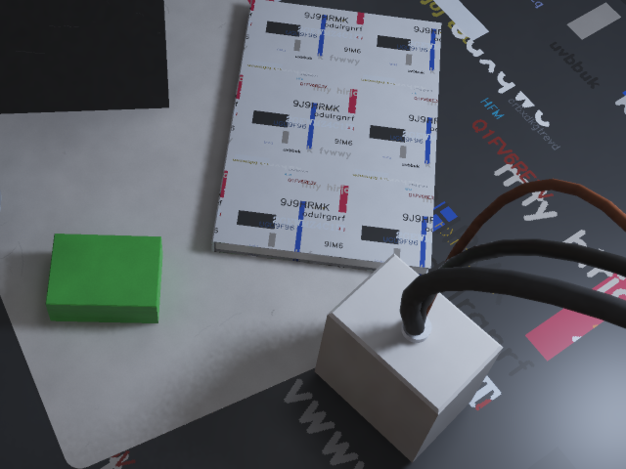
### Work out how far point (589, 10) is from the camera's viewpoint. A rough figure will do.
90 cm

### What's the as-the-crow-flies distance from the book at pixel (332, 139) to point (256, 42)? A rough figure will do.
11 cm

### Depth of the block at pixel (105, 278) from the viewer? A rough figure will do.
71 cm

### I'm trying to tell which is farther from the camera, point (108, 33) or point (561, 257).
point (108, 33)

### What's the distance from my viewpoint to the book at pixel (332, 139)? A rough figure will do.
79 cm

### what depth is point (436, 304) at
A rough figure will do.
64 cm

